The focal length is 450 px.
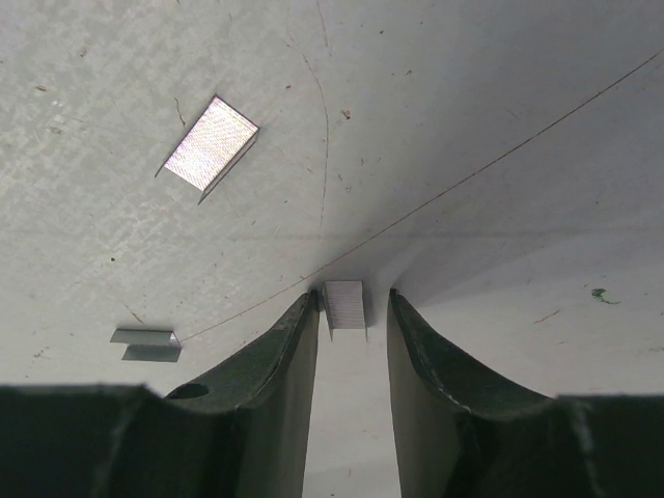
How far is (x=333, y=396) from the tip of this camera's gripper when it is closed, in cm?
7.1

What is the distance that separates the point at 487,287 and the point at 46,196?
13.2 cm

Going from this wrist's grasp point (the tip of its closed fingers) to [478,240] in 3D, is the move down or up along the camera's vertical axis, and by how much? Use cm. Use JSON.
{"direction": "up", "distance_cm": 1.9}

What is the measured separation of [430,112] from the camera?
0.100 meters

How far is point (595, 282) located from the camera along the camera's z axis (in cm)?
13.6

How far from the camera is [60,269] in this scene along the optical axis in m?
0.149

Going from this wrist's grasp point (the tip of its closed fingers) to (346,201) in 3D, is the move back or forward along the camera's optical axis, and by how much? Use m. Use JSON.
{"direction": "back", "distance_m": 0.029}

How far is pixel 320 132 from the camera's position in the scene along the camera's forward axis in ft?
0.348

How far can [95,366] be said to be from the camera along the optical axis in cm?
19.5

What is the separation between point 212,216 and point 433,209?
0.202 ft

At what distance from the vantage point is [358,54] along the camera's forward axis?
0.092 m

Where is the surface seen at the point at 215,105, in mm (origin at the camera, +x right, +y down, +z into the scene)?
(-26, -33, 103)

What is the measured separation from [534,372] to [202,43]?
0.164 m

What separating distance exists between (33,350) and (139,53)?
147 millimetres

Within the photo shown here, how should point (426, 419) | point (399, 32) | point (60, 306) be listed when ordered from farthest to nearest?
point (60, 306), point (399, 32), point (426, 419)

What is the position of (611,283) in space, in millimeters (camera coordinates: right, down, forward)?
(88, 11, 135)

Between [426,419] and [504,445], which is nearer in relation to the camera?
[504,445]

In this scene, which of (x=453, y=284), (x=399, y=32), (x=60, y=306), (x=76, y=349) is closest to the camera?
(x=399, y=32)

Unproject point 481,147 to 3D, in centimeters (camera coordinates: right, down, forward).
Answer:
(3.6, -2.4, 10.5)

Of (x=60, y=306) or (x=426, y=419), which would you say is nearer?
(x=426, y=419)

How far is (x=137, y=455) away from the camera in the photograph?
0.033 meters

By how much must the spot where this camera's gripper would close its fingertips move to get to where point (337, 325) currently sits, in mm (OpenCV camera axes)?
(-4, 10, 11)

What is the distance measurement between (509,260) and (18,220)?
0.478ft

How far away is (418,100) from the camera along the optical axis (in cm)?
9.8

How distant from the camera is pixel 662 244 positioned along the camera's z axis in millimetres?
122

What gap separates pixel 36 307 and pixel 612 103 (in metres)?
0.190

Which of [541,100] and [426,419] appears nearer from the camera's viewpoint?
[426,419]
